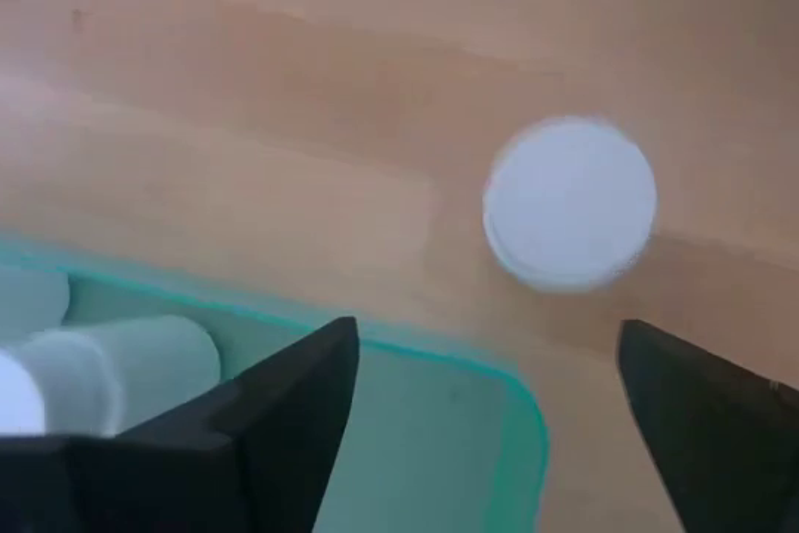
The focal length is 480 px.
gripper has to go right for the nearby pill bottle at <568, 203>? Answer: yes
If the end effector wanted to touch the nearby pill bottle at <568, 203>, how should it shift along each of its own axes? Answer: right by 16 mm, up by 32 mm, forward by 6 mm
